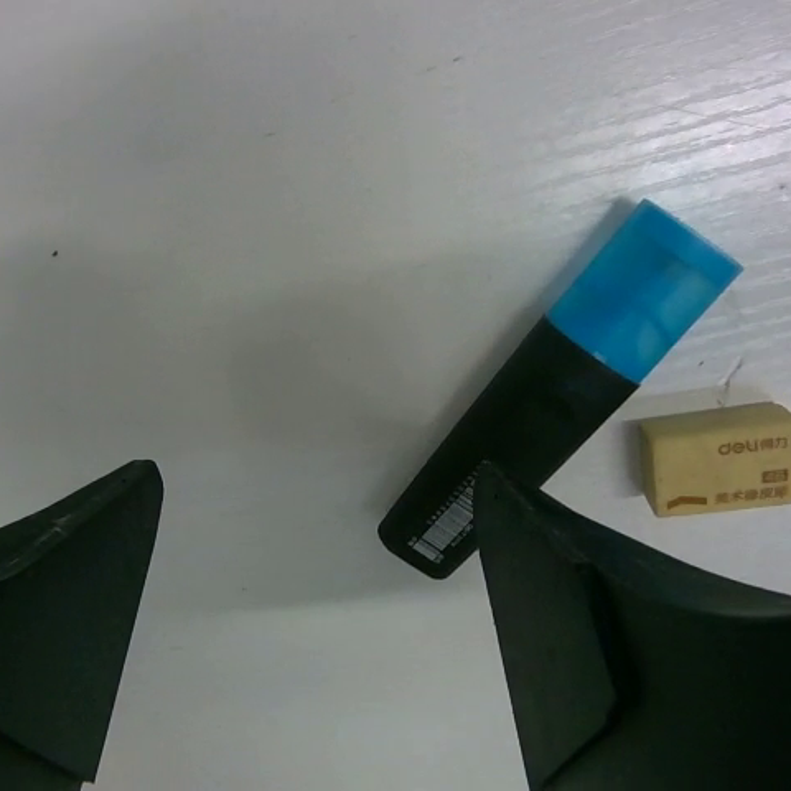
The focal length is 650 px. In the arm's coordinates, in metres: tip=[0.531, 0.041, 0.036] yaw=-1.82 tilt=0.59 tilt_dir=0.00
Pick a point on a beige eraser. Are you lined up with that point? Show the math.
Beige eraser: pixel (735, 457)
Going straight down, the gripper lands at: (333, 433)
Error right in the picture: about 0.096 m
Error up in the picture: about 0.004 m
Picture right, in the arm's axes = (cos(yaw), sin(yaw)) = (cos(-1.82), sin(-1.82)) = (-0.247, -0.969)
Picture up, in the arm's axes = (-sin(yaw), cos(yaw)) = (0.969, -0.247)
Move = error right * picture right + error up * picture up = 0.096 * (-0.247, -0.969) + 0.004 * (0.969, -0.247) = (-0.020, -0.094) m
Target = tip + move = (0.531, 0.041) + (-0.020, -0.094) = (0.511, -0.053) m
Length of the move = sqrt((-0.020)^2 + (-0.094)^2) = 0.096 m
Lined up (within 0.02 m)? 0.096 >= 0.02, so no
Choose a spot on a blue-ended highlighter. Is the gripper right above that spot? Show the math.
Blue-ended highlighter: pixel (655, 276)
Going straight down, the gripper lands at: (333, 433)
Error right in the picture: about 0.071 m
Error up in the picture: about 0.046 m
Picture right, in the arm's axes = (cos(yaw), sin(yaw)) = (cos(-1.82), sin(-1.82)) = (-0.247, -0.969)
Picture up, in the arm's axes = (-sin(yaw), cos(yaw)) = (0.969, -0.247)
Move = error right * picture right + error up * picture up = 0.071 * (-0.247, -0.969) + 0.046 * (0.969, -0.247) = (0.027, -0.080) m
Target = tip + move = (0.531, 0.041) + (0.027, -0.080) = (0.558, -0.039) m
Length of the move = sqrt(0.027^2 + (-0.080)^2) = 0.084 m
Lined up (within 0.02 m)? 0.084 >= 0.02, so no
